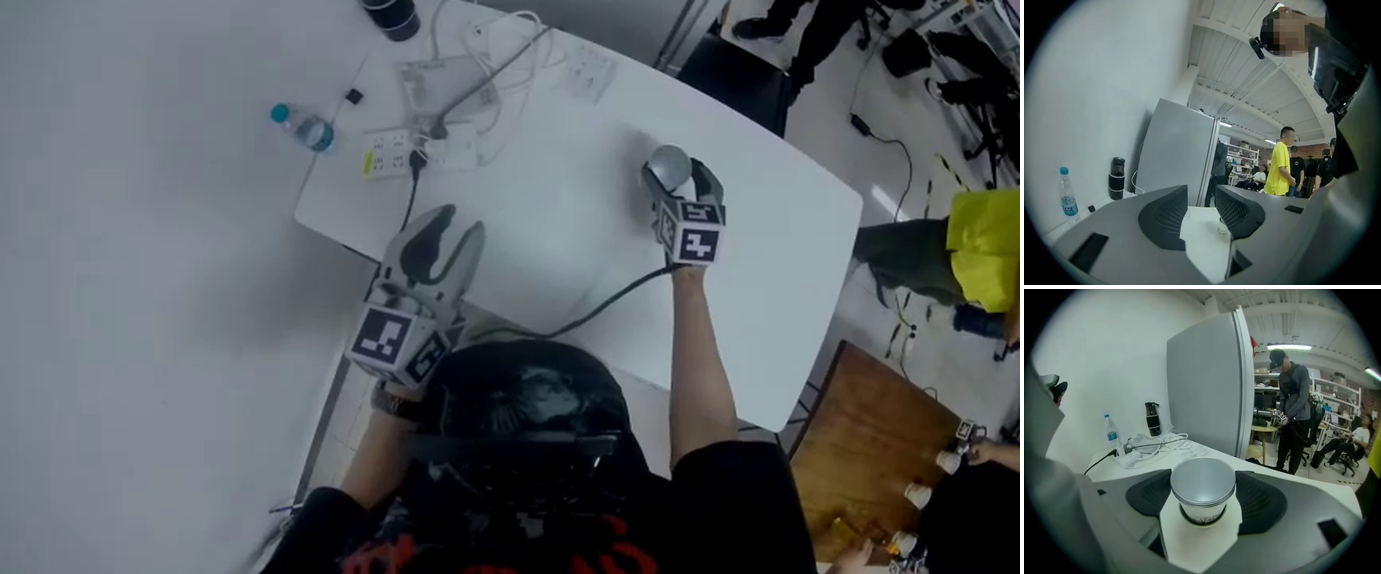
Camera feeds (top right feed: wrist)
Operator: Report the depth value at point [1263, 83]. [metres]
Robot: 1.371 m.
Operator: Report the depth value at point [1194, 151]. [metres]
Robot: 0.649 m.
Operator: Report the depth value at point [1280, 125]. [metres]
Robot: 2.425 m.
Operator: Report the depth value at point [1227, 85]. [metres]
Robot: 1.767 m.
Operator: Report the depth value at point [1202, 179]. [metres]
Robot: 0.661 m.
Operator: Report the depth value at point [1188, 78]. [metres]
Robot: 1.317 m.
